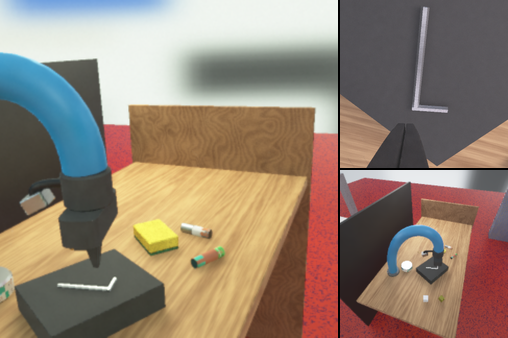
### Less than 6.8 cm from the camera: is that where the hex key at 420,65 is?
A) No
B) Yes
A

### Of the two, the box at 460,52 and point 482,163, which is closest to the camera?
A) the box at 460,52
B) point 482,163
A

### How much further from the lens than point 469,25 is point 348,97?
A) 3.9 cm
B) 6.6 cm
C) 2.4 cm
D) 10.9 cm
C

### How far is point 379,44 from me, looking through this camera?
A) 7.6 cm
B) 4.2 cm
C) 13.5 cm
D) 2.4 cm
C

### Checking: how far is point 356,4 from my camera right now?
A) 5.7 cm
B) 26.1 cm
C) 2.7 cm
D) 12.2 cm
D

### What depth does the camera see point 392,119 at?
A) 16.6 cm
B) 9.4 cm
A

